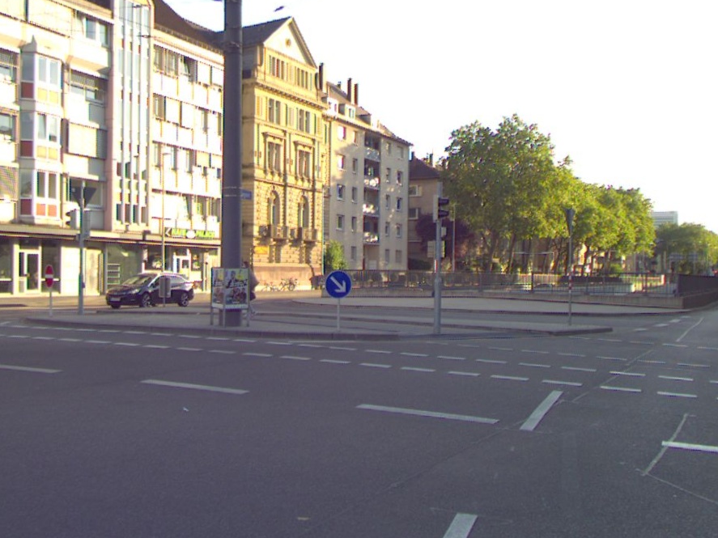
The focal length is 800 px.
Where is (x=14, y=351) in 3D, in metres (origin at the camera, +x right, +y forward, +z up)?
(-5.60, 12.42, -1.30)

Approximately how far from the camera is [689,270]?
38.8 meters

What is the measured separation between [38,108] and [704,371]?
36.8 metres

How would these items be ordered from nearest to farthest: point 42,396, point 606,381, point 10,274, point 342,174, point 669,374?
point 42,396
point 606,381
point 669,374
point 10,274
point 342,174

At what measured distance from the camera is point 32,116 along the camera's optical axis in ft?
134

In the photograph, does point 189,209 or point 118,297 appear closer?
point 118,297

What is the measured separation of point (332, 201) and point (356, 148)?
7.48 metres

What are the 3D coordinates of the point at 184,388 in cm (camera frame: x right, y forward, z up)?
(-207, 933, -137)

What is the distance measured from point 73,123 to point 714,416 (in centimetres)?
4092

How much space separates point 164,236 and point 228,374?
40.5m

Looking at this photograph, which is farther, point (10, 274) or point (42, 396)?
point (10, 274)

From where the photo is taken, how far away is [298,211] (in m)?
67.6

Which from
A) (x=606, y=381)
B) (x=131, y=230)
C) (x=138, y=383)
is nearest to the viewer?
(x=138, y=383)

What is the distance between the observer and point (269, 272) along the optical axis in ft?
207

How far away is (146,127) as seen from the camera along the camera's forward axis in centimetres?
4898

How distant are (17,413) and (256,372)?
3.89m

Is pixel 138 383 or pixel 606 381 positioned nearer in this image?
pixel 138 383

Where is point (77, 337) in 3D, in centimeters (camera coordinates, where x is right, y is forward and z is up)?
(-545, 1492, -128)

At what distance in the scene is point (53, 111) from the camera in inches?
1654

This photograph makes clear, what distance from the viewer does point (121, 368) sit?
35.2 ft

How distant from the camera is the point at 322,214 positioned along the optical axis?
71.1 metres

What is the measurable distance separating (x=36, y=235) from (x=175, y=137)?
13380 mm

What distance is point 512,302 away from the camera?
1328 inches
